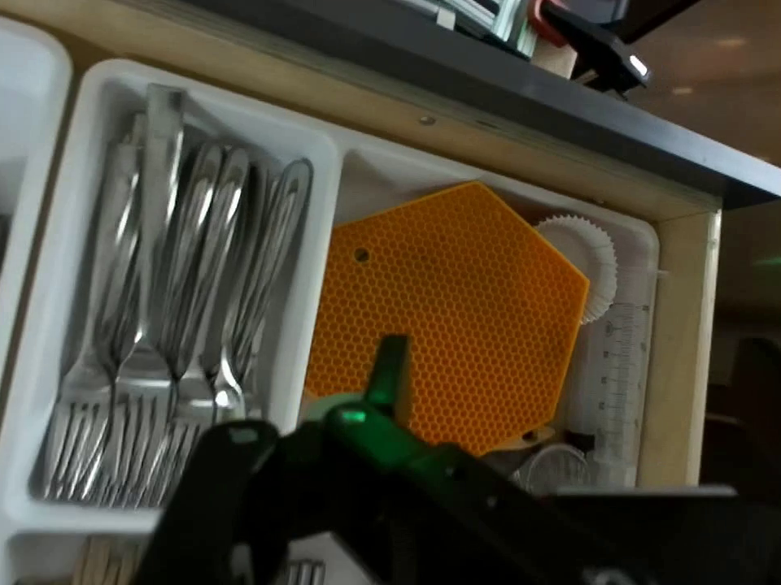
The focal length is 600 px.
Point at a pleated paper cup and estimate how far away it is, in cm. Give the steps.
Pixel: (599, 264)
Endpoints: (565, 215), (609, 308)
Size in pixels = sqrt((609 - 565)**2 + (308 - 215)**2) = 103 px
Real size ~ 7.0 cm
Depth = focal length * real size / size in pixels = 600 * 7.0 / 103 = 40.8 cm
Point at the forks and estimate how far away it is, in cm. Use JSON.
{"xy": [146, 374], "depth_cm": 30.0}
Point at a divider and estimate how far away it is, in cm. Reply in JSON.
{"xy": [315, 268], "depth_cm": 32.6}
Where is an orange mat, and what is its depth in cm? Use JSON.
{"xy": [453, 317], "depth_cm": 37.6}
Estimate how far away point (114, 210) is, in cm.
29.8
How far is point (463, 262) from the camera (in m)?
0.379
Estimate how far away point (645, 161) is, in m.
0.359
